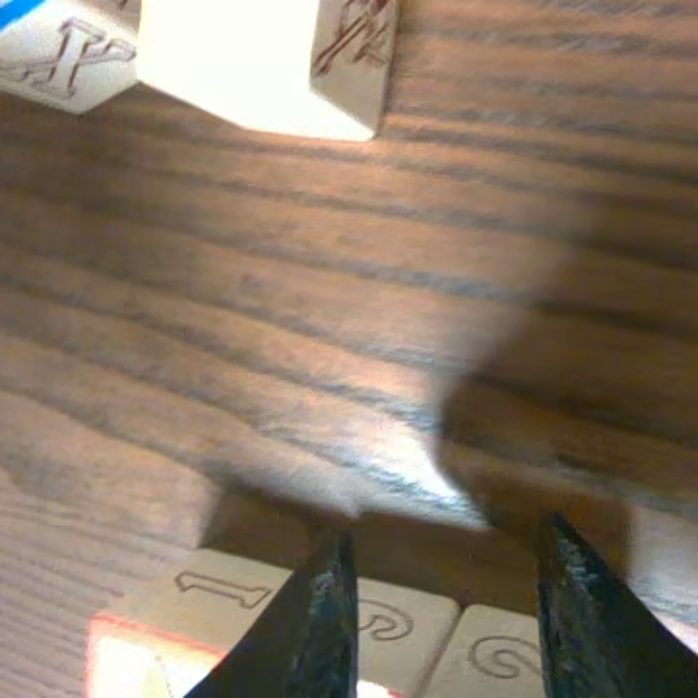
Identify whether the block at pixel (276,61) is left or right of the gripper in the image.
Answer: left
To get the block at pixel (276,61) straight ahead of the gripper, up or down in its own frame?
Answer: up
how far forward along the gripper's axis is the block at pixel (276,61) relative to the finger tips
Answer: 27 mm
